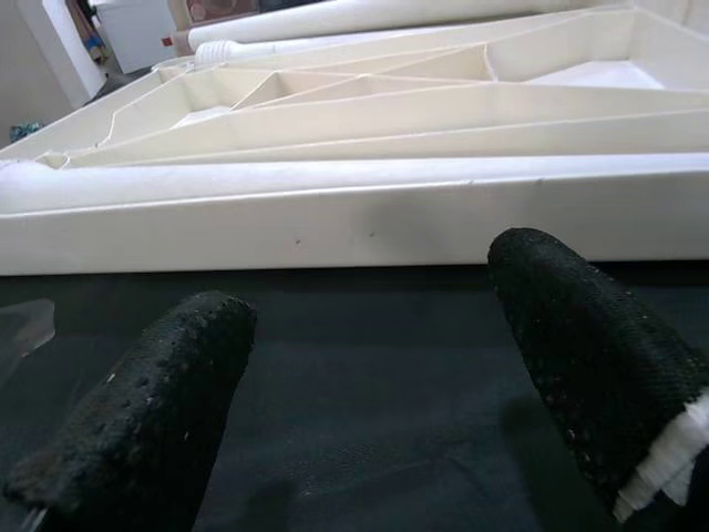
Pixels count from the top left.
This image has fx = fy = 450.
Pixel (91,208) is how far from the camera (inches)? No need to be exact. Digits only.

8

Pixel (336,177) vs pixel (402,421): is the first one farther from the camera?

yes

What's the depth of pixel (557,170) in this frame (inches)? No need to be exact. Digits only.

6

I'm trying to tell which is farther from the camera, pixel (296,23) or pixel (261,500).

pixel (296,23)

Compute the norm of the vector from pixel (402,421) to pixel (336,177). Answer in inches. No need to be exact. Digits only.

4

